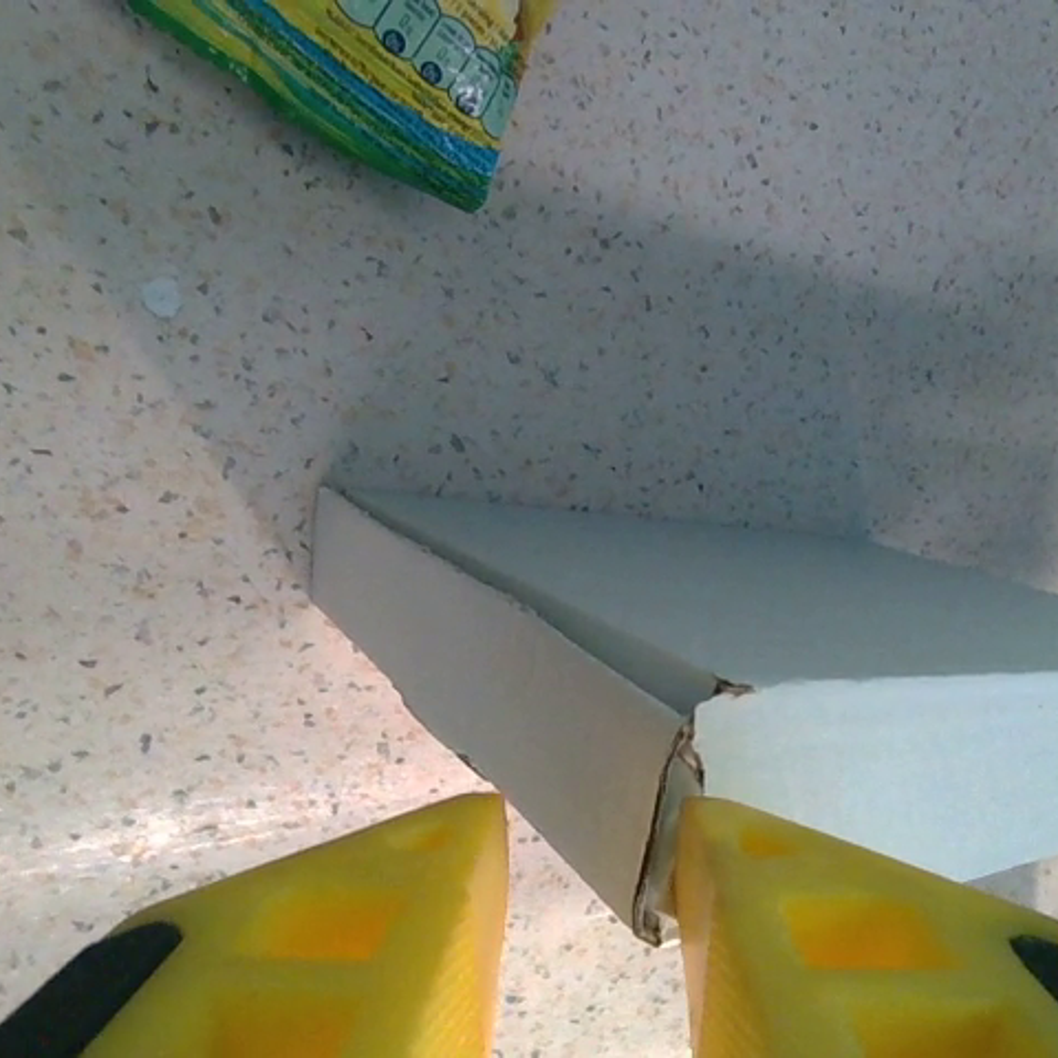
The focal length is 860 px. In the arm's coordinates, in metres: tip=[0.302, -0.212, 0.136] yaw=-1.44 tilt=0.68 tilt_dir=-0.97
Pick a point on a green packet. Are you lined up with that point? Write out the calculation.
Green packet: pixel (406, 82)
Where the gripper would land if it went straight down: (271, 598)
Error right in the image: about 0.024 m
Error up in the image: about 0.106 m
Image right, in the arm's axes = (cos(yaw), sin(yaw)) = (cos(-1.44), sin(-1.44)) = (0.130, -0.991)
Image up, in the arm's axes = (-sin(yaw), cos(yaw)) = (0.991, 0.130)
Move = error right * image right + error up * image up = 0.024 * (0.130, -0.991) + 0.106 * (0.991, 0.130) = (0.108, -0.010) m
Target = tip + move = (0.302, -0.212) + (0.108, -0.010) = (0.410, -0.222) m
Length of the move = sqrt(0.108^2 + (-0.010)^2) = 0.108 m
Lined up (within 0.02 m)? 0.108 >= 0.02, so no
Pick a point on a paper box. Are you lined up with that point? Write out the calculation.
Paper box: pixel (959, 721)
Where the gripper would land if it went straight down: (271, 598)
Error right in the image: about 0.058 m
Error up in the image: about 0.002 m
Image right, in the arm's axes = (cos(yaw), sin(yaw)) = (cos(-1.44), sin(-1.44)) = (0.130, -0.991)
Image up, in the arm's axes = (-sin(yaw), cos(yaw)) = (0.991, 0.130)
Move = error right * image right + error up * image up = 0.058 * (0.130, -0.991) + 0.002 * (0.991, 0.130) = (0.010, -0.057) m
Target = tip + move = (0.302, -0.212) + (0.010, -0.057) = (0.312, -0.269) m
Length of the move = sqrt(0.010^2 + (-0.057)^2) = 0.058 m
Lined up (within 0.02 m)? 0.058 >= 0.02, so no
